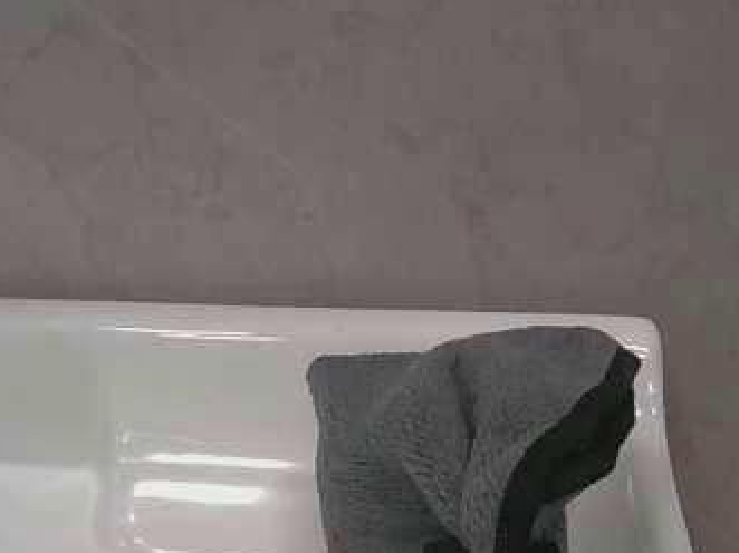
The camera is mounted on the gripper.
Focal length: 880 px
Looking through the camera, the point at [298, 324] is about 13 inches away.
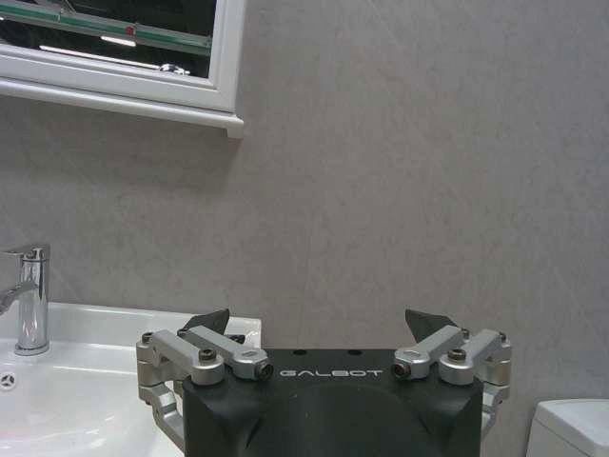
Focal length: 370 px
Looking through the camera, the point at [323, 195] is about 30 inches away.
